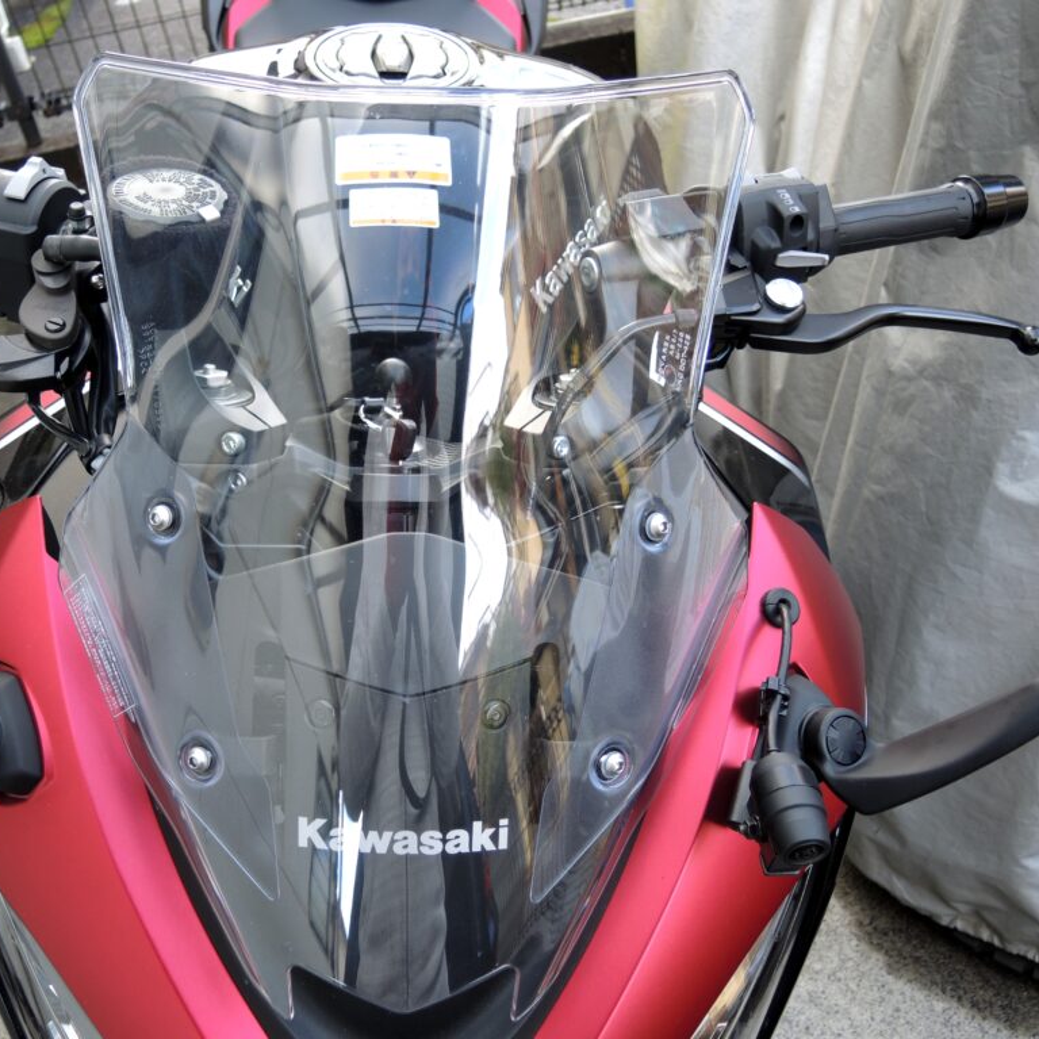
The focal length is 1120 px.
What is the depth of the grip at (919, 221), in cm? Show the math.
Opposite edges: (833, 239), (1027, 193)
Physical span ≈ 12.7 cm
Apparent span = √((1027 − 833)² + (239 − 193)²) = 199 px
Distance = focal length × physical span / apparent span = 1120 × 12.7 / 199 = 71.5 cm
